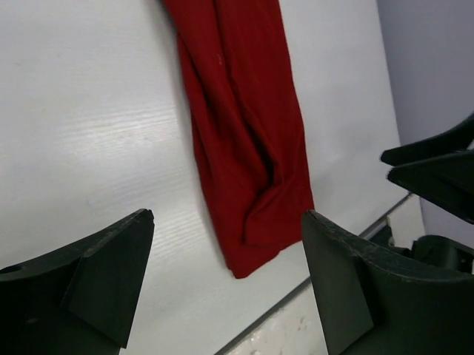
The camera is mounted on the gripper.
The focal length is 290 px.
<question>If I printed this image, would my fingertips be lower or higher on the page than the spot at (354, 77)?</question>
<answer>Lower</answer>
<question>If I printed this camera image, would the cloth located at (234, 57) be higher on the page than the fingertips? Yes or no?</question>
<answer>Yes</answer>
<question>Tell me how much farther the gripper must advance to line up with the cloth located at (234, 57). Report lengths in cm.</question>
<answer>22.6 cm</answer>
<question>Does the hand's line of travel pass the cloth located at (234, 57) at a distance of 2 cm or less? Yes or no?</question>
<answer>No</answer>
